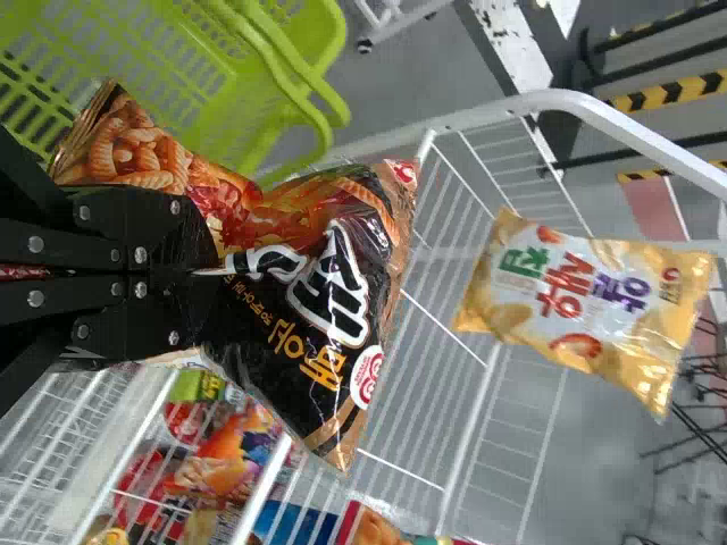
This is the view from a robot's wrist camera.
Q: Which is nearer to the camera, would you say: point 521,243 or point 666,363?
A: point 666,363
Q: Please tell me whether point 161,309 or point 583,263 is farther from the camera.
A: point 583,263
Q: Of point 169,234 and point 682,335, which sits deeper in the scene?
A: point 682,335
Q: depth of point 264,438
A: 59.9cm
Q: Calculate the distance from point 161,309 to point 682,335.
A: 51.7cm
